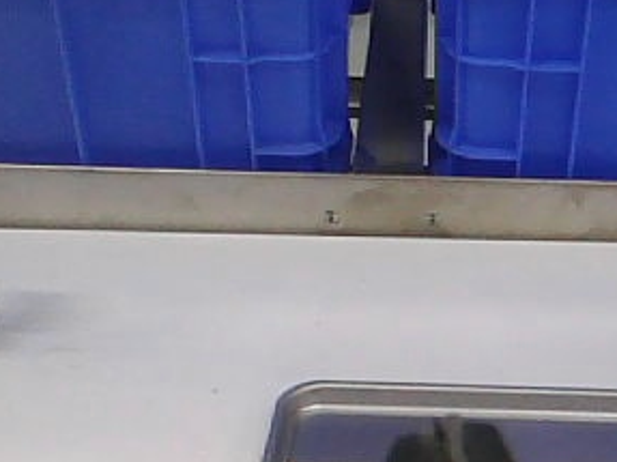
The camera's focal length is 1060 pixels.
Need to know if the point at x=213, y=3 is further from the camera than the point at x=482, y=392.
Yes.
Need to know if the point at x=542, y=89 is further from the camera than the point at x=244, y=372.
Yes.
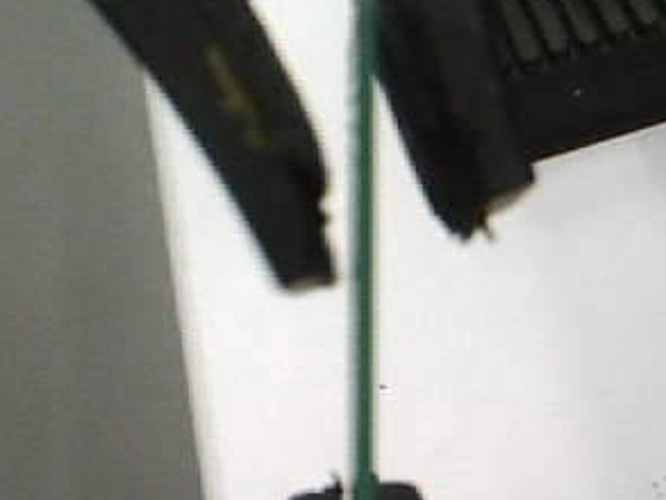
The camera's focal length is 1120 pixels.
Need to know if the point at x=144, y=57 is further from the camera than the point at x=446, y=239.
No.
